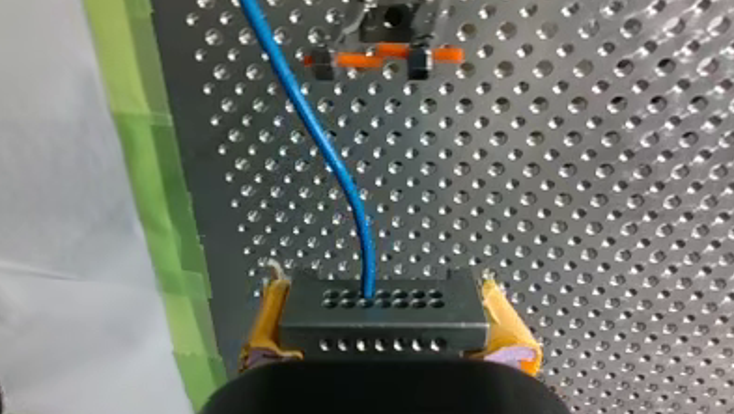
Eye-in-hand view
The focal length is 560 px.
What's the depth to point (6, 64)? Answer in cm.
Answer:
35.6 cm
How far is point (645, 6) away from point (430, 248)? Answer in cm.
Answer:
18.7 cm
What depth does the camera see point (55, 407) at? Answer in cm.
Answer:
56.9 cm
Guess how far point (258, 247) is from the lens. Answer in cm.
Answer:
39.9 cm
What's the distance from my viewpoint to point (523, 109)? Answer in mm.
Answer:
312 mm
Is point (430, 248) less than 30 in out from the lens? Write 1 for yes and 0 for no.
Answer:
1
